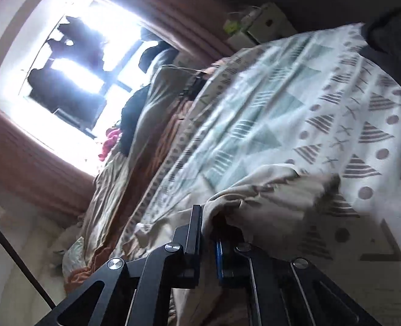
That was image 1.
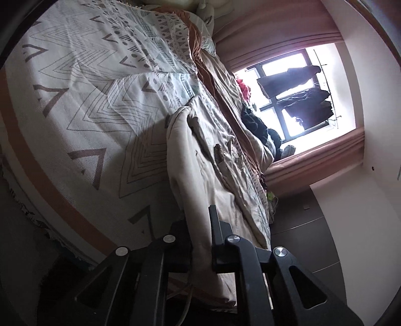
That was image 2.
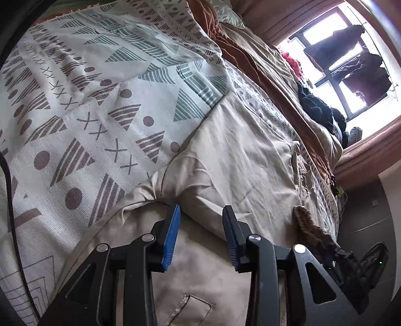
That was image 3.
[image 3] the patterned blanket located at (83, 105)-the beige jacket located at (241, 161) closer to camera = the patterned blanket
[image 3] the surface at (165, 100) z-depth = 0.2 m
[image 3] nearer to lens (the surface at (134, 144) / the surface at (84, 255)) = the surface at (84, 255)
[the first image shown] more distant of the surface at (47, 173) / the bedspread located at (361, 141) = the surface at (47, 173)
